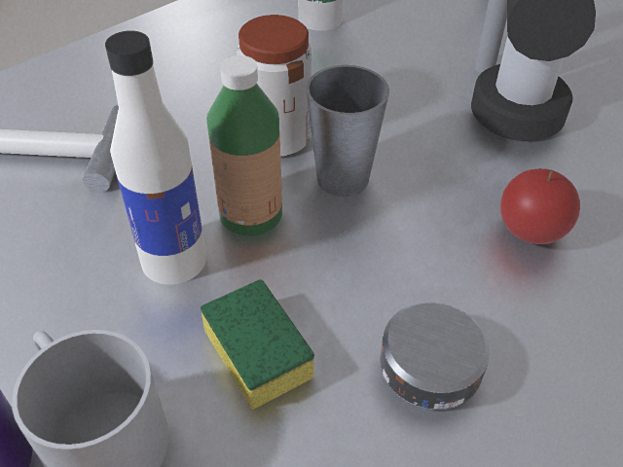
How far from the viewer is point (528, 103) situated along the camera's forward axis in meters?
0.759

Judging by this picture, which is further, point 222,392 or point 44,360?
point 222,392

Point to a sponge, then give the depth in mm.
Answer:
(258, 342), 551 mm

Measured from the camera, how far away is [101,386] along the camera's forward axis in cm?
54.7

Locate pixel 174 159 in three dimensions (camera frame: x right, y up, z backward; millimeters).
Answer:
(-105, 57, -538)

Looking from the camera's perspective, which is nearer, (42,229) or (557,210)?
(557,210)

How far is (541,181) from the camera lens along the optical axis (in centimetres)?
63.2

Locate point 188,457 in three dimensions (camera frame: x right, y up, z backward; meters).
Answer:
(-0.092, -0.167, -0.524)

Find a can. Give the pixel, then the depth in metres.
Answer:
[433,355], 0.544 metres

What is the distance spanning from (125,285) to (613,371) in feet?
1.404

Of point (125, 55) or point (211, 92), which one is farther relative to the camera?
point (211, 92)

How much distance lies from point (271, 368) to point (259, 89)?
0.230 m

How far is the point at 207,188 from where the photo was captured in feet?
2.359

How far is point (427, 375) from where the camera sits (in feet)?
1.747

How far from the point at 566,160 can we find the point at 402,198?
193 mm

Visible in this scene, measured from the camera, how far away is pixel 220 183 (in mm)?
637

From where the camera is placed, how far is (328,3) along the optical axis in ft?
2.931

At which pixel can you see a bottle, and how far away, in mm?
(153, 167), 532 mm

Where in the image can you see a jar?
(281, 72)

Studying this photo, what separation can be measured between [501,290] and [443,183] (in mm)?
145

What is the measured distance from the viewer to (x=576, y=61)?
878 mm
